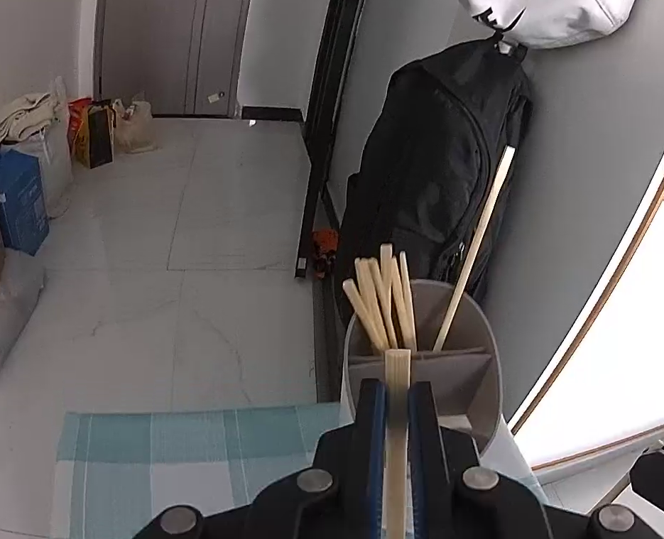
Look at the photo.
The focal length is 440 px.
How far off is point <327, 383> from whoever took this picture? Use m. 0.940 m
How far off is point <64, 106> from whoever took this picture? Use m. 1.282 m
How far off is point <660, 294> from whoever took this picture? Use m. 0.426 m
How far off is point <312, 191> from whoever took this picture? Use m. 1.097 m
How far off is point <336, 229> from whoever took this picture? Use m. 1.350 m
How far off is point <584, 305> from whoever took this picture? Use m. 0.403 m
